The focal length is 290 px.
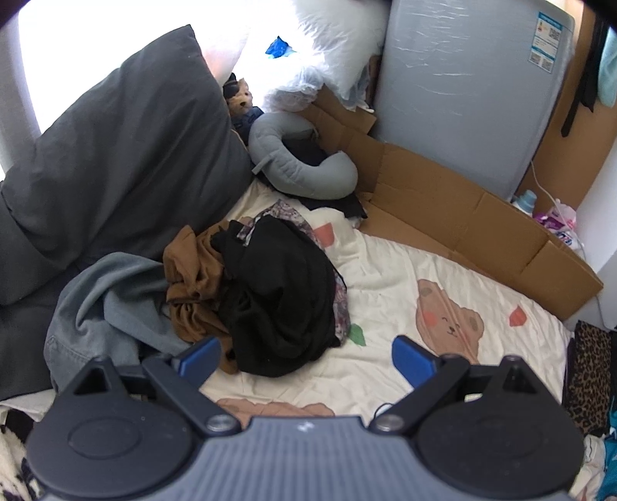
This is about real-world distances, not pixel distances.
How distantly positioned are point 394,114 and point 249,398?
0.736 m

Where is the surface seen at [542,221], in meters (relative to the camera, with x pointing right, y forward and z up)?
(0.622, 0.555, 0.138)

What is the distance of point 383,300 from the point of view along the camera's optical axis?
606 millimetres

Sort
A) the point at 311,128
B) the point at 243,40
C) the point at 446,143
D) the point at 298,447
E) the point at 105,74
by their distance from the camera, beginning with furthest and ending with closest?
the point at 311,128, the point at 446,143, the point at 243,40, the point at 105,74, the point at 298,447

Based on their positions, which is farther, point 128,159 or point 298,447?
point 128,159

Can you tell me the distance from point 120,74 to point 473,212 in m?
0.856

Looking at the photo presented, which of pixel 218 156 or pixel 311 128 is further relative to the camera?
pixel 311 128

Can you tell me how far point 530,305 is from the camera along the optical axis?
0.611 meters

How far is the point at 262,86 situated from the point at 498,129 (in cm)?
60.4

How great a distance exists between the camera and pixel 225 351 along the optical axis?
17.38 inches

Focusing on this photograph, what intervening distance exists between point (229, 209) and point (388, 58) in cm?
55.0

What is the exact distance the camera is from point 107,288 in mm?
372

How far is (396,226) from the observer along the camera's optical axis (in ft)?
2.594

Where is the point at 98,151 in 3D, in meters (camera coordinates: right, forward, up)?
(-0.353, 0.361, 0.208)

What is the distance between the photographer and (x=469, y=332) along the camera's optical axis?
56.7 centimetres

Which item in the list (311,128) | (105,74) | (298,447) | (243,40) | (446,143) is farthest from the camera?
(311,128)

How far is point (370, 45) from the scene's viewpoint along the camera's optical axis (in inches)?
20.26

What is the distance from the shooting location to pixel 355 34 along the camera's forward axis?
47.9cm

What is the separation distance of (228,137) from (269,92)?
0.196 meters

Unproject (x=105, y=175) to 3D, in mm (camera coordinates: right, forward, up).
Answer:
(-346, 384, 169)

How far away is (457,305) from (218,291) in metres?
0.526

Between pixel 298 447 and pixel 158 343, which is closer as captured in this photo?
pixel 298 447

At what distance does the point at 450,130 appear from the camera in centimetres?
57.6
